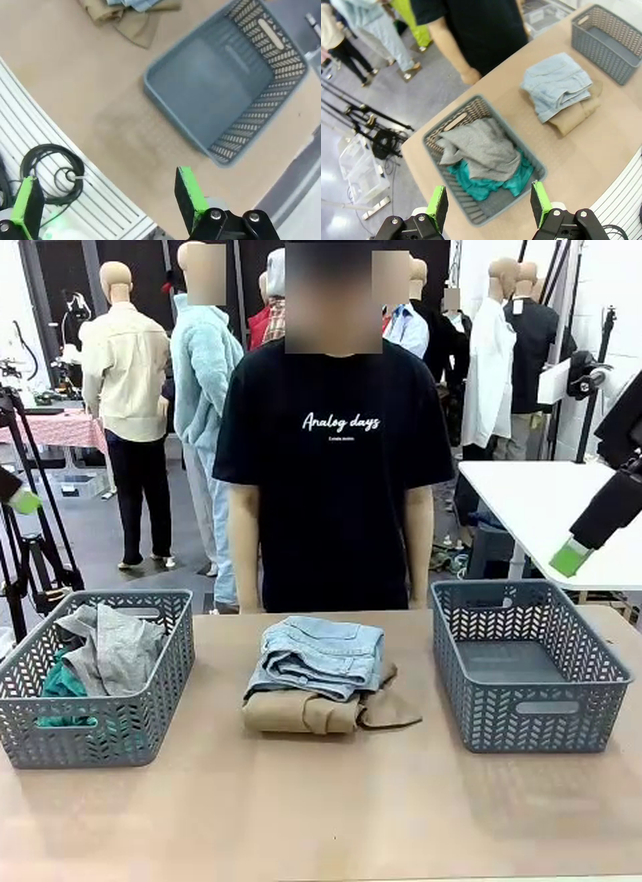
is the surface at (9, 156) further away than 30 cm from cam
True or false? True.
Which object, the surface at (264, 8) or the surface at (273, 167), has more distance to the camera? The surface at (273, 167).
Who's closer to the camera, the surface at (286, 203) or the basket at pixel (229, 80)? The basket at pixel (229, 80).
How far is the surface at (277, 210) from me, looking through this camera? 156.4 cm.
